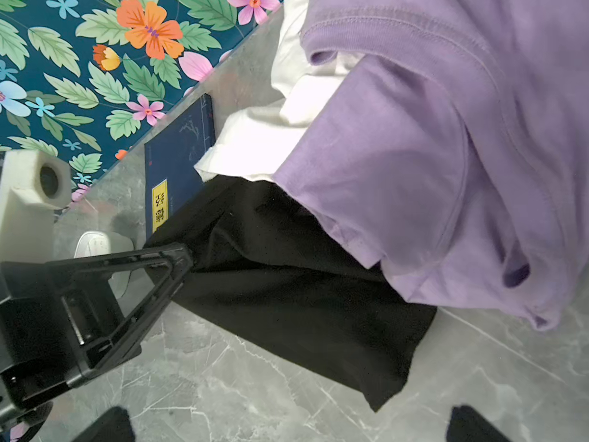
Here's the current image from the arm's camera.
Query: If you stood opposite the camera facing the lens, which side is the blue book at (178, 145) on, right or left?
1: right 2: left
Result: 1: right
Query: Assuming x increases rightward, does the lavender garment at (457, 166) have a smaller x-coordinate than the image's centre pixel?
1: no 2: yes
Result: 1: no
